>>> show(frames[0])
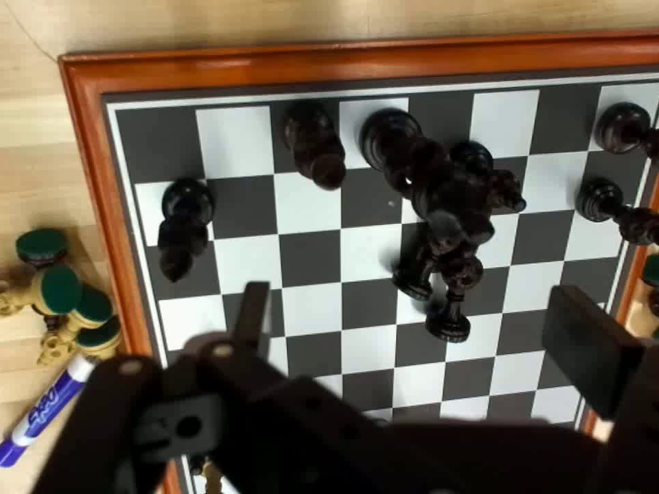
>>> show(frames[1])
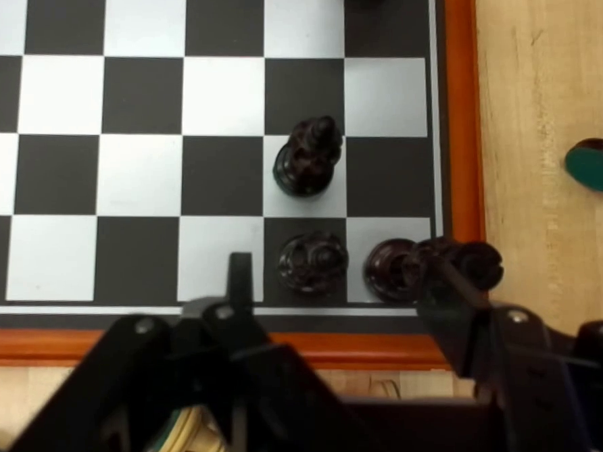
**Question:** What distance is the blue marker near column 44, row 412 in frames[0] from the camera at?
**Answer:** 34.5 centimetres.

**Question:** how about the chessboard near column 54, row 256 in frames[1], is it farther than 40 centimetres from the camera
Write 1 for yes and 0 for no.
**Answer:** 0

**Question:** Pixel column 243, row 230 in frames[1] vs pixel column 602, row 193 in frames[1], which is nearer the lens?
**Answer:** Pixel column 243, row 230 in frames[1].

